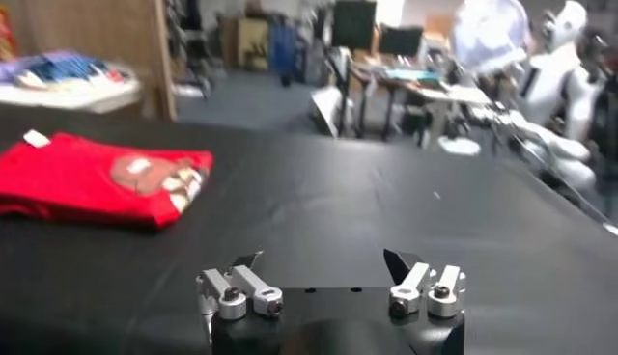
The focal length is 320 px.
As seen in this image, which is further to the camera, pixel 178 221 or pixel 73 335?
pixel 178 221

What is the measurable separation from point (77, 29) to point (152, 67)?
326 mm

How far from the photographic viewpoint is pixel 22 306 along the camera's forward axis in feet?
0.912

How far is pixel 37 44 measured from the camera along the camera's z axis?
4.700 feet

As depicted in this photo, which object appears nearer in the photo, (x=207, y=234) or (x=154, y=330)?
(x=154, y=330)

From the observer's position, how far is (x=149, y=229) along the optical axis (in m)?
0.412

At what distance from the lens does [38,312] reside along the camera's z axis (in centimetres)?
27.3

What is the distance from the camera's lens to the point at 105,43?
1.427m

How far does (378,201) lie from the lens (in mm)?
578

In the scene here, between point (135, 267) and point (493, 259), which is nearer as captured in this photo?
point (135, 267)

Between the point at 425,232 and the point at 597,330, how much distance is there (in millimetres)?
215

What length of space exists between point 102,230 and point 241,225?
174 millimetres

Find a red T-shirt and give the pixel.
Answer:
(97,177)

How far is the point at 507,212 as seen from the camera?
58.6cm

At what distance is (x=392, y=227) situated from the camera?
0.489 meters

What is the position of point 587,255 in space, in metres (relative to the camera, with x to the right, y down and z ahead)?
(0.410, 0.106, 0.466)

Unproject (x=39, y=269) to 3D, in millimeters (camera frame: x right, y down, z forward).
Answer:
(-279, 89, 324)

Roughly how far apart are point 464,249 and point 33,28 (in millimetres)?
1934
